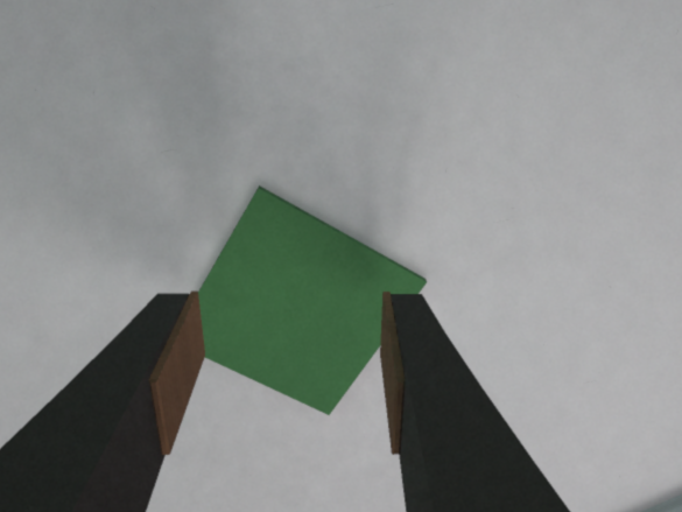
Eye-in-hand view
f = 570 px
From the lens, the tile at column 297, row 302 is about 0.152 meters away.
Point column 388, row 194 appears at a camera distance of 0.143 meters.
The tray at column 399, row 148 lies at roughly 0.138 meters from the camera.
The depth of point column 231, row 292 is 0.150 meters.
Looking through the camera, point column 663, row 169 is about 0.143 meters away.
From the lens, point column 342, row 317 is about 0.154 meters away.
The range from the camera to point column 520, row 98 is 0.135 meters.
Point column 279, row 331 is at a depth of 0.155 meters.
